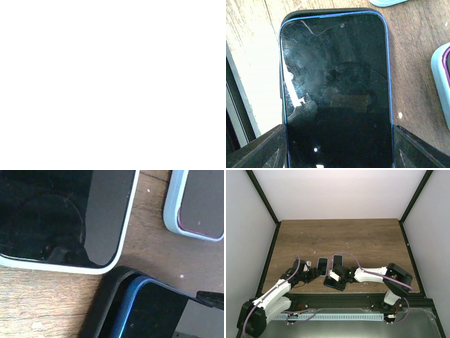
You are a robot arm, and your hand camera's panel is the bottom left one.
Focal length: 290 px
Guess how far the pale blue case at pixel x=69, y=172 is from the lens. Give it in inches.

Approximately 5 in.

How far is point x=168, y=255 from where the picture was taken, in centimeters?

I'd say 21 cm.

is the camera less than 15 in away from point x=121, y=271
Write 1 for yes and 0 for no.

1

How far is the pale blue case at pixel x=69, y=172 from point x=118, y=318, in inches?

3 in

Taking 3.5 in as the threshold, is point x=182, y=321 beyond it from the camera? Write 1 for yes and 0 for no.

1

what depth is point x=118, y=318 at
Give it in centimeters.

Looks like 16 cm.

